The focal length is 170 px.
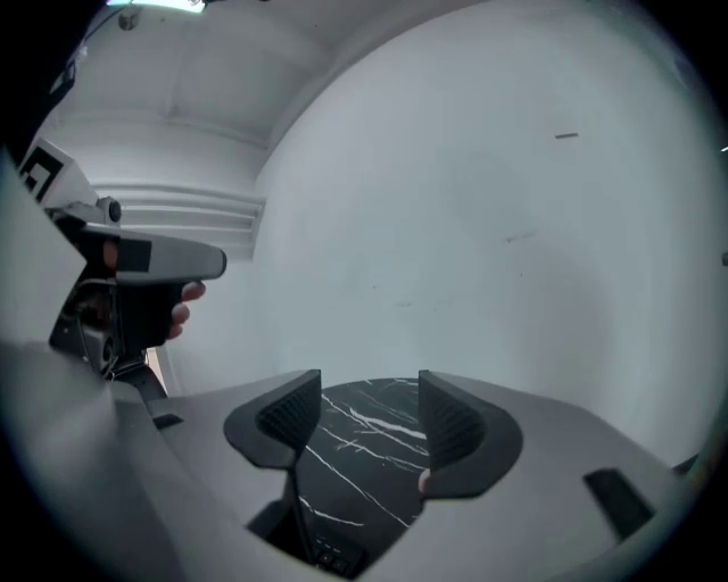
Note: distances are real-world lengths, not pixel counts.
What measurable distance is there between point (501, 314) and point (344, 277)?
0.618 meters

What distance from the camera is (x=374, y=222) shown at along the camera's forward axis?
0.650m

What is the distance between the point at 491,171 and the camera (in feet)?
1.235

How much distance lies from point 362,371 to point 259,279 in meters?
1.270

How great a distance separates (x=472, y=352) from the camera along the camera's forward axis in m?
0.467

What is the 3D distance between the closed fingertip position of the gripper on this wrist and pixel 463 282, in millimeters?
481

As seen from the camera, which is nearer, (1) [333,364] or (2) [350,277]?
(2) [350,277]

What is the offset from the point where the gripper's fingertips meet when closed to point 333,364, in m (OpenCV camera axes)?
(-0.171, 0.347, 0.757)

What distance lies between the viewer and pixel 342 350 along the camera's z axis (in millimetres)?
812

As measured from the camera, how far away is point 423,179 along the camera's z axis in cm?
50.8

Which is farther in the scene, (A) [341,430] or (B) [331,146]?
(B) [331,146]

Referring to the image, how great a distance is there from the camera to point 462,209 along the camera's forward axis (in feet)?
1.482

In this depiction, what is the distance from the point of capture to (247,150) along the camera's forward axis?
1.369 m

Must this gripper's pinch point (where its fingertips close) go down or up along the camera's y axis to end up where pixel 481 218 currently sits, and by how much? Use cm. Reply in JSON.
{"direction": "up", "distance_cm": 25.7}

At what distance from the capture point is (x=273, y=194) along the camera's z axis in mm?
1175

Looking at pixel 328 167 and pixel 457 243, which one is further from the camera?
pixel 328 167

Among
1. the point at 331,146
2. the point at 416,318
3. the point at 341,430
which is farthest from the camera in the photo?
the point at 331,146

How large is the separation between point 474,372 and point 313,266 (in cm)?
86.5

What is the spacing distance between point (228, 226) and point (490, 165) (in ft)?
6.453

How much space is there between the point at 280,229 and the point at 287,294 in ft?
1.559

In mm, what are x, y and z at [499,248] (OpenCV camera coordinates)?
(371, -115, 403)

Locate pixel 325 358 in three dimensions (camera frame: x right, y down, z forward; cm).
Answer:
(-23.0, 38.6, 90.3)

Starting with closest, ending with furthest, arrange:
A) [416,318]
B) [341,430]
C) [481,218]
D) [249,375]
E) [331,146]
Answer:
1. [341,430]
2. [481,218]
3. [416,318]
4. [331,146]
5. [249,375]

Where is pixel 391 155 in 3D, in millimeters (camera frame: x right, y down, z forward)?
(95, -520, 561)

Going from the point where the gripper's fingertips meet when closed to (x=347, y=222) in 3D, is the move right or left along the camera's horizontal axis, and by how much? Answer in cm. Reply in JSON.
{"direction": "left", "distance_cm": 8.1}

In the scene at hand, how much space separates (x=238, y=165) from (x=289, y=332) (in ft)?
5.965

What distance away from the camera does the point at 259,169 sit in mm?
1500
